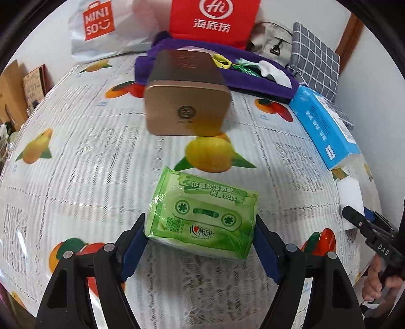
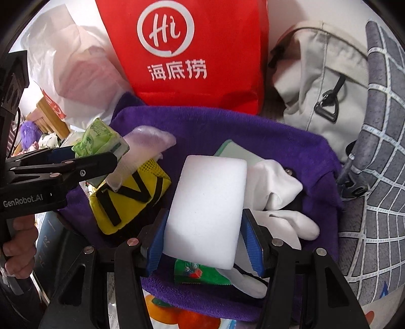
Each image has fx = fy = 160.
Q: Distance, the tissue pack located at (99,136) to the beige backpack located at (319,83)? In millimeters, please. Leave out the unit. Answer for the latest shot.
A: 250
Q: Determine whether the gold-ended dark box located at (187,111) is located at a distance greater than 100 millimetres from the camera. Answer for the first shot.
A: yes
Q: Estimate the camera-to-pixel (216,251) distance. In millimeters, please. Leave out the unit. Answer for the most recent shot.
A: 87
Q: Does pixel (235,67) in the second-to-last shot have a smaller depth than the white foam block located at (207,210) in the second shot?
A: no
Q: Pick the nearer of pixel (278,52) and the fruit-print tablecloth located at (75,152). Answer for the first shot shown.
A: fruit-print tablecloth located at (75,152)
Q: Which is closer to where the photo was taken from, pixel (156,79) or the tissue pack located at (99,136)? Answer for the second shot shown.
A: tissue pack located at (99,136)
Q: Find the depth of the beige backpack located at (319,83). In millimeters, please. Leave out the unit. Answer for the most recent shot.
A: 130
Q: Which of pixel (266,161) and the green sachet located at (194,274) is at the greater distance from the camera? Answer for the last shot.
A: pixel (266,161)
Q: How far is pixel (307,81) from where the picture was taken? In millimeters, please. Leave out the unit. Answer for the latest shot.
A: 138
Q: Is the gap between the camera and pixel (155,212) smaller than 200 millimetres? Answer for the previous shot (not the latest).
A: yes
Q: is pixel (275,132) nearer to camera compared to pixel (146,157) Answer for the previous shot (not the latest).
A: no
